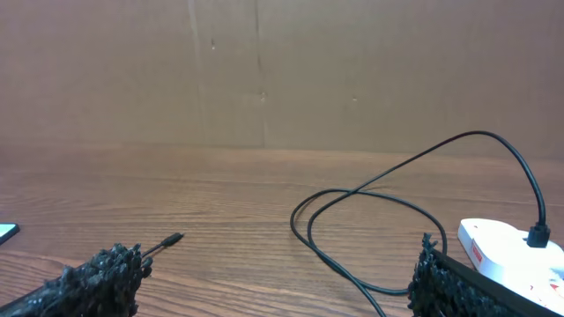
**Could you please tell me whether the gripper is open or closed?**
It is open.

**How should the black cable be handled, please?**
Gently, without kinking or yanking it.

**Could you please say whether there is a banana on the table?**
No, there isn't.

**Check: the surface at column 15, row 248 nearer than 70cm to camera? Answer yes or no.**
yes

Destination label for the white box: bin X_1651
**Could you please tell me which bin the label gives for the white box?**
The label gives bin X_1651 for the white box.

